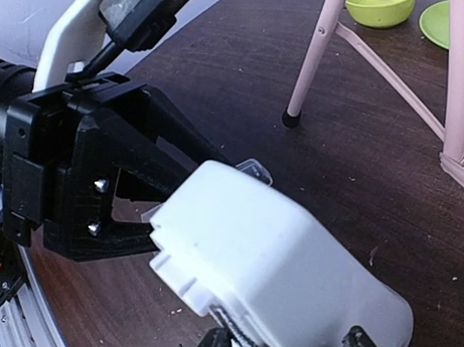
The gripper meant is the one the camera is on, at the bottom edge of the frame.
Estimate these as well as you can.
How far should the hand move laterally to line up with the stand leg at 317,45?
Looks like 0.026 m to the right.

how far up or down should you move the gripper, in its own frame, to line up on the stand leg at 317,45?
Shift 0.066 m up.

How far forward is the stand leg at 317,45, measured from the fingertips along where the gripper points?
The stand leg at 317,45 is 0.203 m ahead.

